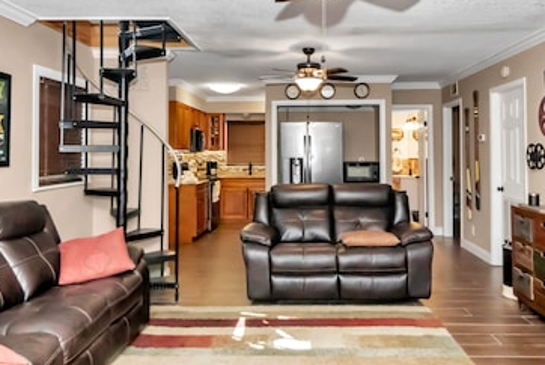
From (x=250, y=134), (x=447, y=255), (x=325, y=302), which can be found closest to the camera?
(x=325, y=302)

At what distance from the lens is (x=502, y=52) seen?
535cm

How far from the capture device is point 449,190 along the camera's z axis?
793 centimetres

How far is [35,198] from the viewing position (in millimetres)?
4461

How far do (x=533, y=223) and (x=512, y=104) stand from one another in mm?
1922

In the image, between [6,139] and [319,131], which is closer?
[6,139]

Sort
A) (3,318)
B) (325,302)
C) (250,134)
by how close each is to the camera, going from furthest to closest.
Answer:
(250,134) > (325,302) > (3,318)

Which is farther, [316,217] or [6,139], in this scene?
[316,217]

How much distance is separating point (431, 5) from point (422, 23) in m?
0.55

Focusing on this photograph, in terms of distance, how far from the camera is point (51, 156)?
188 inches

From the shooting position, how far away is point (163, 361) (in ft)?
10.5

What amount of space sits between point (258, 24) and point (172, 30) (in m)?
0.80

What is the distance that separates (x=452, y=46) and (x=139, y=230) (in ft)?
12.2

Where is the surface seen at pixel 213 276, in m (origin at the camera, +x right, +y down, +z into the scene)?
(-0.62, 0.98, 5.46)

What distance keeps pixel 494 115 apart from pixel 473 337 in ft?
10.1

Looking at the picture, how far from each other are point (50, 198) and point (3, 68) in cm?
125

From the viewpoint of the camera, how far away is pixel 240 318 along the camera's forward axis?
4011 mm

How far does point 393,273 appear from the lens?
4356 mm

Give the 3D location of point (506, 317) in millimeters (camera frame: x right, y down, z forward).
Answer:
(1860, 1061, 4035)

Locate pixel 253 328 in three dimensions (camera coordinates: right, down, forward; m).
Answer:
(-0.13, 1.05, 3.80)

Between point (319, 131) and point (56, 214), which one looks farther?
point (319, 131)

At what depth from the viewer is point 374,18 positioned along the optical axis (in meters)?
4.15

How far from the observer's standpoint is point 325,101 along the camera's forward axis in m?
7.44
